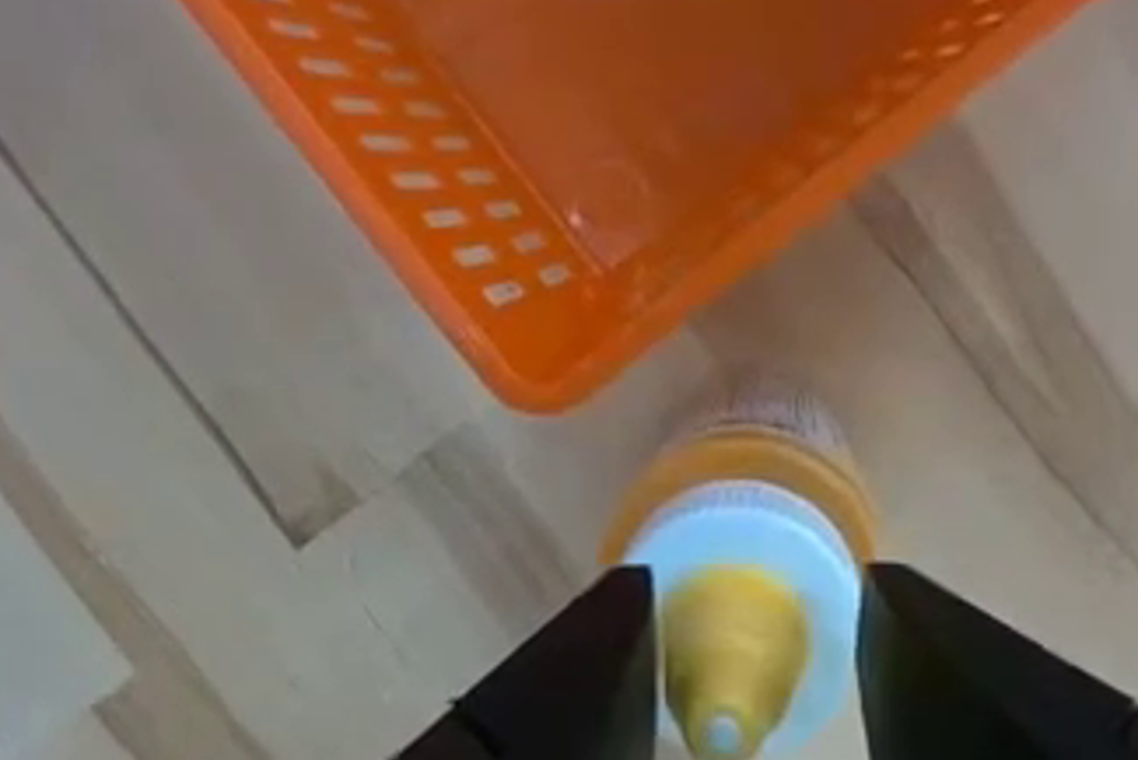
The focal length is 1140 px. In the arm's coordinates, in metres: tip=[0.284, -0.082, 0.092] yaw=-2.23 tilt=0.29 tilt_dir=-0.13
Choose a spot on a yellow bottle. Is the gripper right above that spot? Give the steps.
Yellow bottle: at (744, 513)
Spot straight below the gripper: (787, 630)
Offset right in the picture ≈ -0.004 m
Offset up in the picture ≈ 0.012 m
Picture right, in the arm's axes = (cos(yaw), sin(yaw)) = (cos(-2.23), sin(-2.23)) = (-0.612, -0.790)
Picture up, in the arm's axes = (-sin(yaw), cos(yaw)) = (0.790, -0.612)
Move = offset right * picture right + offset up * picture up = -0.004 * (-0.612, -0.790) + 0.012 * (0.790, -0.612) = (0.012, -0.004) m
Target = tip + move = (0.284, -0.082) + (0.012, -0.004) = (0.296, -0.086) m
Length of the move = sqrt(0.012^2 + (-0.004)^2) = 0.013 m
Lined up (within 0.02 m)? 0.013 < 0.02, so yes
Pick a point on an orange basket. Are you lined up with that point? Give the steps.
Orange basket: at (597, 22)
Spot straight below the gripper: (787, 630)
Offset right in the picture ≈ -0.040 m
Offset up in the picture ≈ 0.081 m
Picture right, in the arm's axes = (cos(yaw), sin(yaw)) = (cos(-2.23), sin(-2.23)) = (-0.612, -0.790)
Picture up, in the arm's axes = (-sin(yaw), cos(yaw)) = (0.790, -0.612)
Move = offset right * picture right + offset up * picture up = -0.040 * (-0.612, -0.790) + 0.081 * (0.790, -0.612) = (0.088, -0.018) m
Target = tip + move = (0.284, -0.082) + (0.088, -0.018) = (0.372, -0.100) m
Length of the move = sqrt(0.088^2 + (-0.018)^2) = 0.090 m
Lined up (within 0.02 m)? 0.090 >= 0.02, so no
